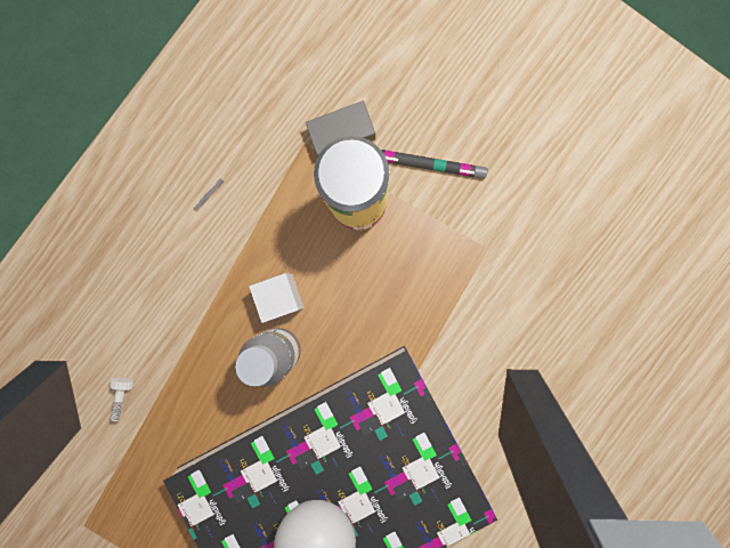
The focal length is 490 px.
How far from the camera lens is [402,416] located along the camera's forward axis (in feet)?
1.444

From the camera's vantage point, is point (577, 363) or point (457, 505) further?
point (577, 363)

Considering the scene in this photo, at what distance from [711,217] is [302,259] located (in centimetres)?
38.9

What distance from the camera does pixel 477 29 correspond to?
476 millimetres

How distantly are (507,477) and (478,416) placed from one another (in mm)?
64

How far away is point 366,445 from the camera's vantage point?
44.1 cm

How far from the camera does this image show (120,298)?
1.582ft

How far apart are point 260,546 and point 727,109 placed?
0.592m

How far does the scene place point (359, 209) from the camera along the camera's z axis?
34.5cm

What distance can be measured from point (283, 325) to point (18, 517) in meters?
0.319

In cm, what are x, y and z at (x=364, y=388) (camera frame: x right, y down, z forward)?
(-0.1, 10.2, 44.1)

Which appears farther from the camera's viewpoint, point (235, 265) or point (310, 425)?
point (235, 265)

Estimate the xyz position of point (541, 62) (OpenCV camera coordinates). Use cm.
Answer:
(16.9, -20.3, 47.4)

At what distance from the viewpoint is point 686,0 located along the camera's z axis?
1.397 meters

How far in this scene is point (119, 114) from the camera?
1.590 feet

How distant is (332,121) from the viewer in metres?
0.456

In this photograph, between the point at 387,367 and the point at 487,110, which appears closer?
the point at 387,367
